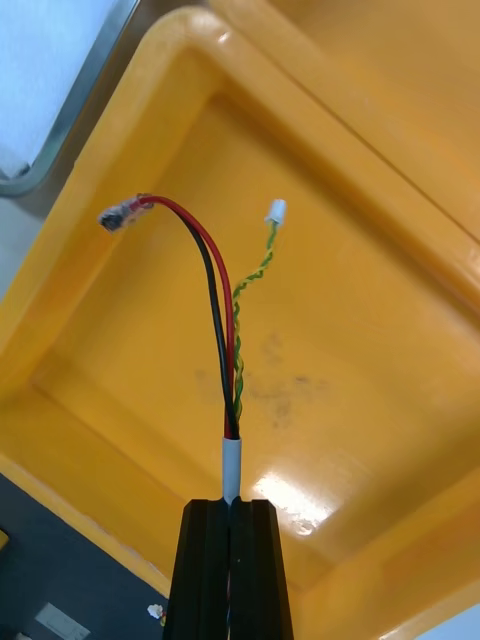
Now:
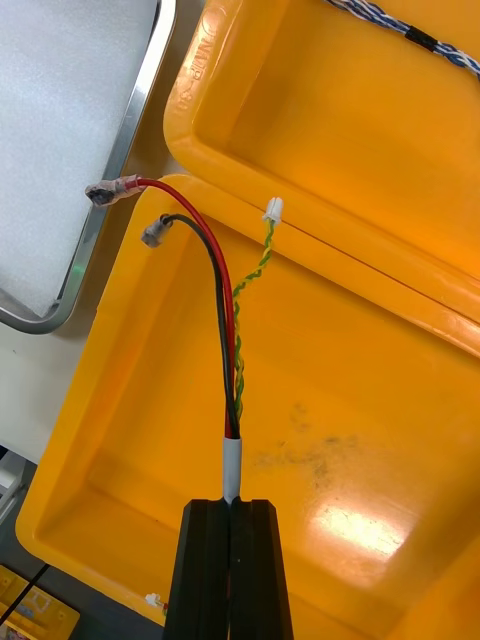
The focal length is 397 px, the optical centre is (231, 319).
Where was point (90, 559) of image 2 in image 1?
[20, 456]
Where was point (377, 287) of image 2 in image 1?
[399, 197]
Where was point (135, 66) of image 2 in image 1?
out of view
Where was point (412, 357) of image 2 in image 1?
[406, 305]
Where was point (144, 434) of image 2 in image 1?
[103, 339]
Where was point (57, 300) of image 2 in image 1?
[31, 164]
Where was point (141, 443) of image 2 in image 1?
[98, 349]
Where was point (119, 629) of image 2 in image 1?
[45, 554]
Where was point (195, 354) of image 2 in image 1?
[175, 259]
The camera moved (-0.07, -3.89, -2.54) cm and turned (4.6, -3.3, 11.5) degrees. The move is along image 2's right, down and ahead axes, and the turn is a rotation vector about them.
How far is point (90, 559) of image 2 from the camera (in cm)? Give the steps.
Match in image 1: (20, 456)
Lens distortion: small
Without the rotation = (20, 456) rotated by (-4.6, 3.3, -11.5) degrees = (76, 526)
Parallax in y = 526 − 559 = -33 px
Pixels from centre = 526 − 319 = 207 px
Depth = (focal length × move down − pixels from centre × move ahead) / parallax = (397 × (-3.89) − 207 × (-2.54)) / (-33) = (-1544.33 − (-525.78)) / (-33) = -1018.55 / (-33) = 30.9 cm
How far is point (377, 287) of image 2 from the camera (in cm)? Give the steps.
Match in image 1: (399, 197)
Lens distortion: small
Without the rotation = (399, 197) rotated by (-4.6, 3.3, -11.5) degrees = (397, 195)
Parallax in y = 195 − 287 = -92 px
Pixels from centre = 195 − 319 = -124 px
Depth = (focal length × move down − pixels from centre × move ahead) / parallax = (397 × (-3.89) − (-124) × (-2.54)) / (-92) = (-1544.33 − 314.96) / (-92) = -1859.29 / (-92) = 20.2 cm
